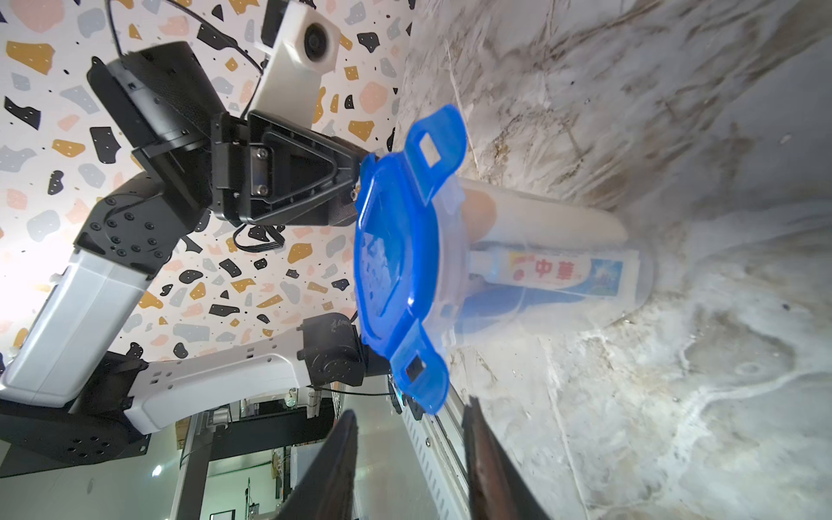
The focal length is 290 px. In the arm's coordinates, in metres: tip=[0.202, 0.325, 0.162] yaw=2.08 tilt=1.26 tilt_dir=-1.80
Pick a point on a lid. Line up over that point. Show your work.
Lid: at (397, 230)
Spot straight below the gripper: (669, 391)
Gap right in the image ≈ -0.001 m
Gap up in the image ≈ 0.061 m
Image right, in the arm's axes = (cos(yaw), sin(yaw)) = (cos(2.08), sin(2.08)) = (-0.487, 0.873)
Image up, in the arm's axes = (-sin(yaw), cos(yaw)) = (-0.873, -0.487)
Move = gap right × image right + gap up × image up = -0.001 × (-0.487, 0.873) + 0.061 × (-0.873, -0.487) = (-0.053, -0.031) m
Target = tip + move = (0.202, 0.325) + (-0.053, -0.031) = (0.149, 0.294) m
Length of the move = √((-0.053)² + (-0.031)²) = 0.061 m
Lined up already (within 0.02 m)? 0.061 ≥ 0.02, so no
